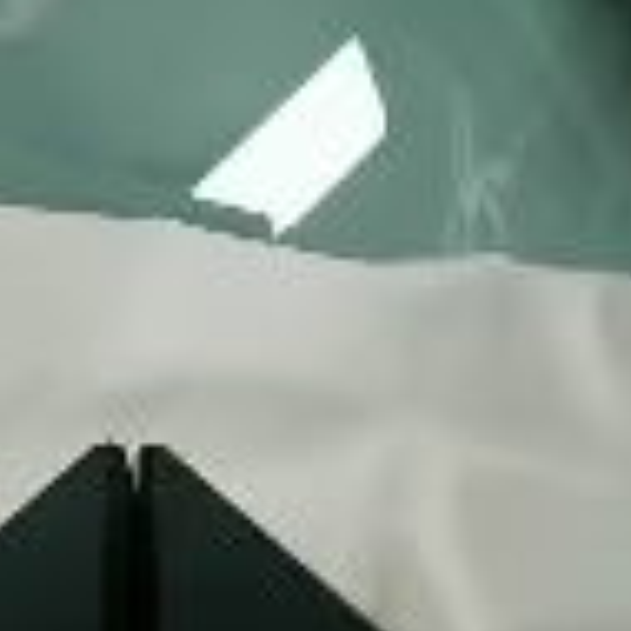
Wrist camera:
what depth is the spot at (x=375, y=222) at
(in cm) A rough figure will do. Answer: 40
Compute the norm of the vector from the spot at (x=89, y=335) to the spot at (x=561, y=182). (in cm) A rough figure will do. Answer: 17
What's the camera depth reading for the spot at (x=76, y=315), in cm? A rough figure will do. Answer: 32
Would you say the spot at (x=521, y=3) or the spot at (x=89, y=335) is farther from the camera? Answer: spot at (x=521, y=3)
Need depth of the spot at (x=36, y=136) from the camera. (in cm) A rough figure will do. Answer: 31
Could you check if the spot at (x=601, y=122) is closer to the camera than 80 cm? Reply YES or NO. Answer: YES
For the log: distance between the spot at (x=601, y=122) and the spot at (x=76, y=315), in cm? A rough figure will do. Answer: 19
